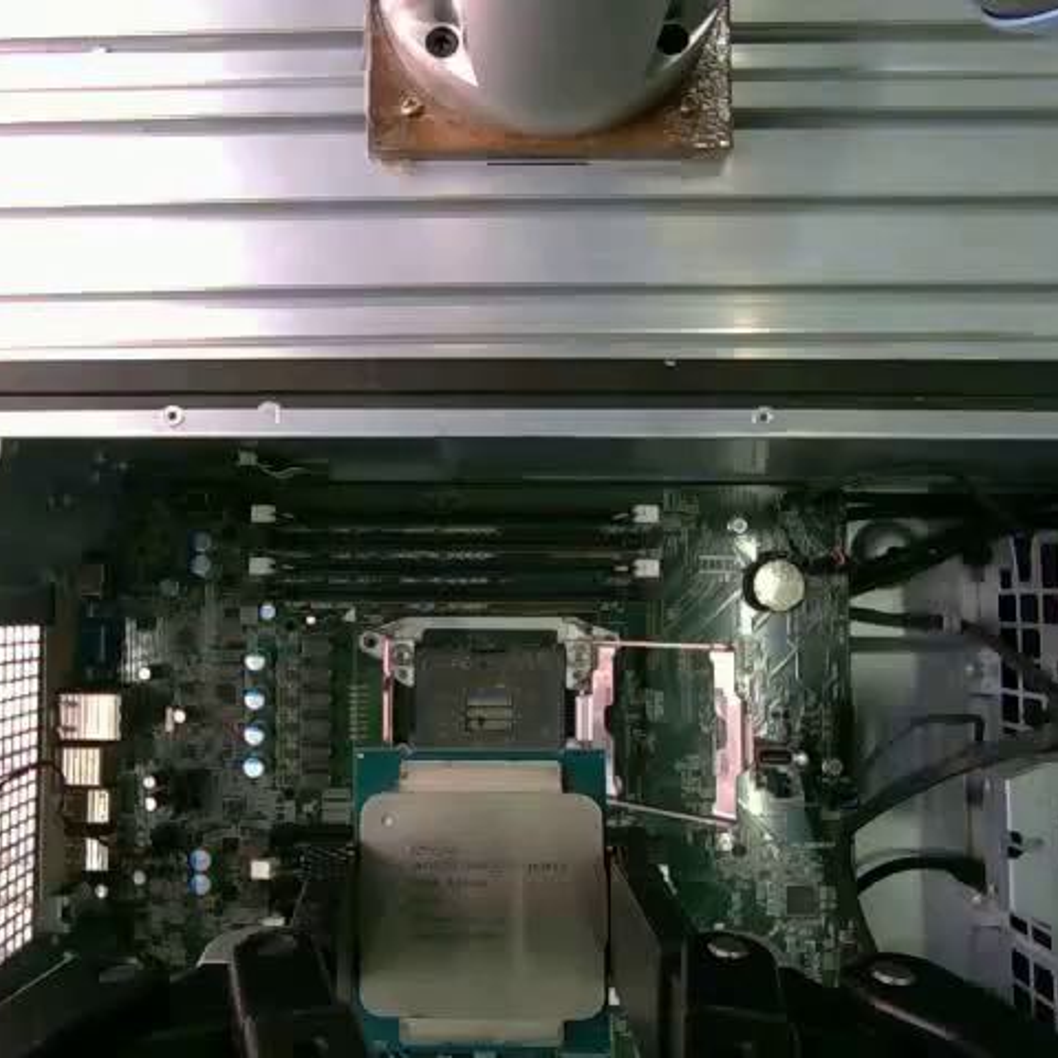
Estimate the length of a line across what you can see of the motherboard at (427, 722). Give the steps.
True size ~ 30.1 cm
Edge pixels: (60, 715), (849, 731)
Apparent size = sqrt((849 - 60)**2 + (731 - 715)**2) = 789 px
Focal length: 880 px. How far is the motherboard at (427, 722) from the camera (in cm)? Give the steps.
Depth = focal length * true size / apparent size = 880 * 30.1 / 789 = 33.6 cm
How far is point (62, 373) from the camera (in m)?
0.205
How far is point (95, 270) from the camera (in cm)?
38.2
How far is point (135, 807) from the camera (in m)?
0.343
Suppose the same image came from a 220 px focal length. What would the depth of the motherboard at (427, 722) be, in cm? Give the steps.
Depth = focal length * true size / apparent size = 220 * 30.1 / 789 = 8.4 cm
